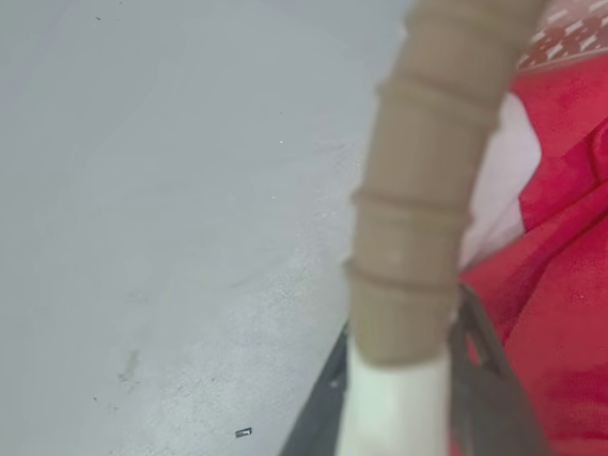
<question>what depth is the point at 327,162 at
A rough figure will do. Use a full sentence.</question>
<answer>The camera sees the point at 327,162 at a depth of 34 cm.</answer>
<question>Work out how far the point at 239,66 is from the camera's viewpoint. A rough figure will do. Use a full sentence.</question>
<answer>The camera is separated from the point at 239,66 by 36 cm.</answer>
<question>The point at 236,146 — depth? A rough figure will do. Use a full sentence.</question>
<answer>The distance between the lens and the point at 236,146 is 35 cm.</answer>
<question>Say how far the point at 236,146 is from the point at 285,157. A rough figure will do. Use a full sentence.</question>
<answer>The straight-line distance between the point at 236,146 and the point at 285,157 is 3 cm.</answer>
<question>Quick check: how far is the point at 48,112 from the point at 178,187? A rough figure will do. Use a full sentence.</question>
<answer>Going straight from the point at 48,112 to the point at 178,187 covers 10 cm.</answer>
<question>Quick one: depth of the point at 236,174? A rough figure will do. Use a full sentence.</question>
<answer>Measured from the camera, the point at 236,174 is 35 cm away.</answer>
